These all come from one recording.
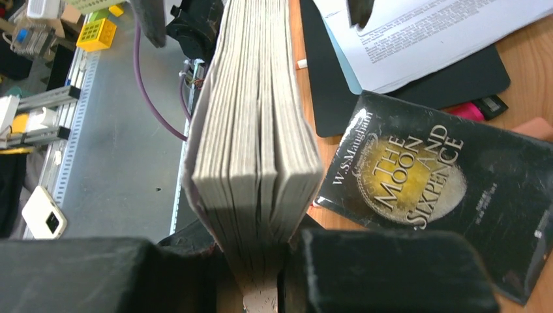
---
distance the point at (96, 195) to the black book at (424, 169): 60.4cm
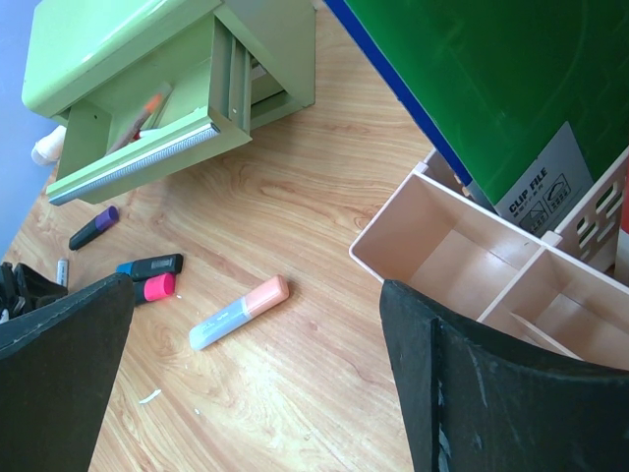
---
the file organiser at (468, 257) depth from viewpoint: 31.0cm
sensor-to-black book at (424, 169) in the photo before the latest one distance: 29.8cm
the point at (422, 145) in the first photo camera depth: 30.2cm
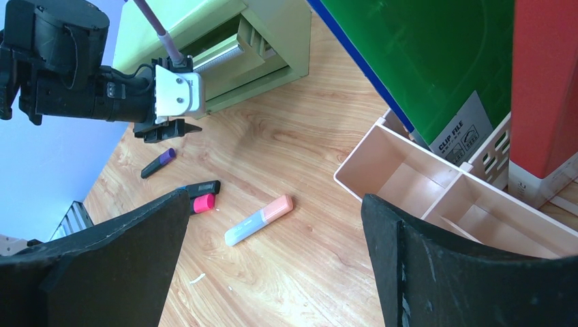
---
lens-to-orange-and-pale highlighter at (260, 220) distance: 39.0cm
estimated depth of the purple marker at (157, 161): 61.2cm
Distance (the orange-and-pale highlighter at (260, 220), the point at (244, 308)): 11.1cm
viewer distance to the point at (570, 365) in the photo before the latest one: 7.7cm
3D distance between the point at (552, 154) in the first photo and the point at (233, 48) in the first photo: 32.5cm
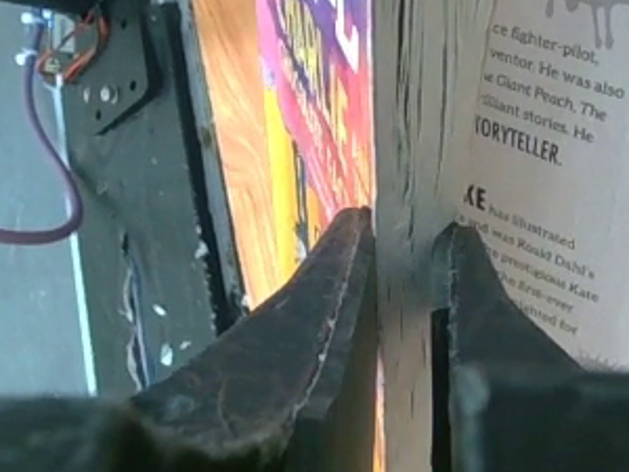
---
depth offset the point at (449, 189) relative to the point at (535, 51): -2.7cm
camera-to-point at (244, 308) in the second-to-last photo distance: 36.9cm
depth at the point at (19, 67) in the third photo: 26.6cm
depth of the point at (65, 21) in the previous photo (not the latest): 24.4cm
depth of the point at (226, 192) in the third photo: 47.3cm
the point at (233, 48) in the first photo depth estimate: 7.9cm
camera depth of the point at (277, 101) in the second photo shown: 45.6cm
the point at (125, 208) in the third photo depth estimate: 64.8cm
